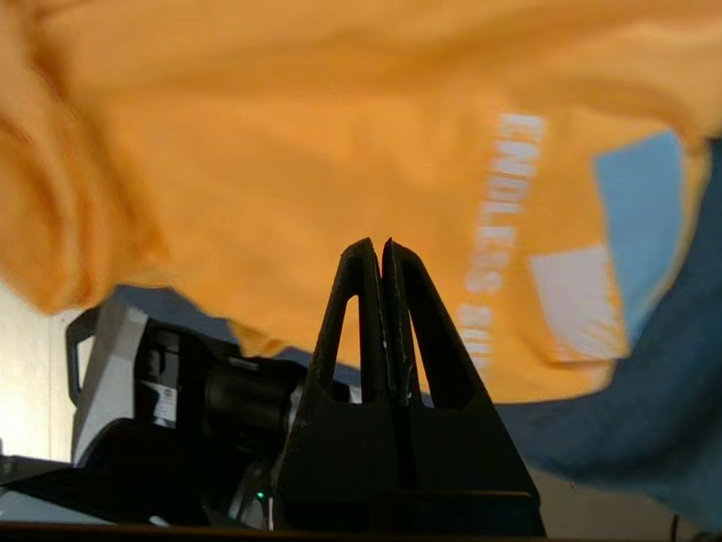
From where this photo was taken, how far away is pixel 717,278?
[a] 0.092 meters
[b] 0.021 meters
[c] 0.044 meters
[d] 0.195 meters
[d] 0.195 meters

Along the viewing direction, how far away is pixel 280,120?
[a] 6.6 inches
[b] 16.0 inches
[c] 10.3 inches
[a] 6.6 inches

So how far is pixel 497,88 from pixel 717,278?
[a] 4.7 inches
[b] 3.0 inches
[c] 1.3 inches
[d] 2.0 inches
[a] 4.7 inches

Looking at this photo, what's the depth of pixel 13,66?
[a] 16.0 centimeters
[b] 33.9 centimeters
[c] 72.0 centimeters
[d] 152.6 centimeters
[a] 16.0 centimeters

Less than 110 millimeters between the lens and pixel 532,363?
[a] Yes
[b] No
[b] No

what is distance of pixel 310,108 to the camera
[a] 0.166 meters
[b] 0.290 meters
[a] 0.166 meters

